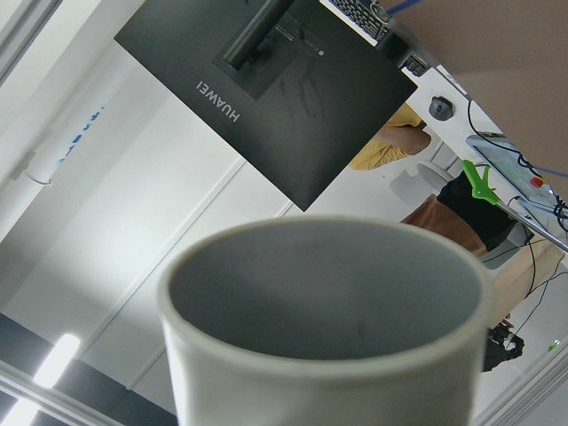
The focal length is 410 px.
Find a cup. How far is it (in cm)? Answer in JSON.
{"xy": [314, 321], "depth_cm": 14.6}
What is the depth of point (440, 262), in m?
0.129
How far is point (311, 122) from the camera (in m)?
0.776
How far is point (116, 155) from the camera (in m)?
2.555
